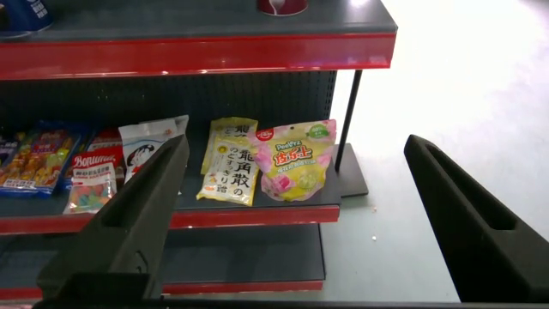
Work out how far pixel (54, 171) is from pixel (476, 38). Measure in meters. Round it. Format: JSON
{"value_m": 2.5}

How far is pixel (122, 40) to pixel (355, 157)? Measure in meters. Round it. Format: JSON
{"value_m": 1.3}

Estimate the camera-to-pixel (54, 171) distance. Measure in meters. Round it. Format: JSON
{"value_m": 0.7}

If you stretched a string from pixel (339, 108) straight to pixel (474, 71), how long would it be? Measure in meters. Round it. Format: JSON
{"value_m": 1.0}

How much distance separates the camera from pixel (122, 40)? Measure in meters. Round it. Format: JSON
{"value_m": 0.3}

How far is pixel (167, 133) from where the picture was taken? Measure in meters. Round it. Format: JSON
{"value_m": 0.7}

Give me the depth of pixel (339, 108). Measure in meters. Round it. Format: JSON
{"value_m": 1.6}

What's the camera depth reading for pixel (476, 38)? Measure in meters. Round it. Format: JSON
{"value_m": 2.0}

